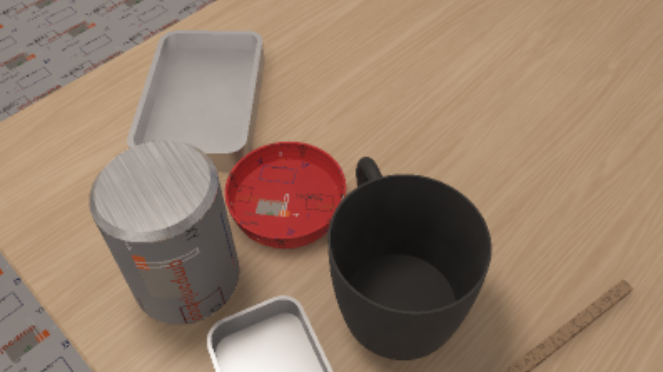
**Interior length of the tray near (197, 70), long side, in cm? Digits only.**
14.0

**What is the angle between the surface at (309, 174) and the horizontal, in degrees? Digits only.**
1

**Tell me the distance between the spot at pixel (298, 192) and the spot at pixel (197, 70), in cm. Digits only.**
17.0

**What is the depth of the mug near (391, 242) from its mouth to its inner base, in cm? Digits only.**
8.1

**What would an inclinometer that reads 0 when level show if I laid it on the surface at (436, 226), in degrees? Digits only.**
84

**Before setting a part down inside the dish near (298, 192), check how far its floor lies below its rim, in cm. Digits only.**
1.7

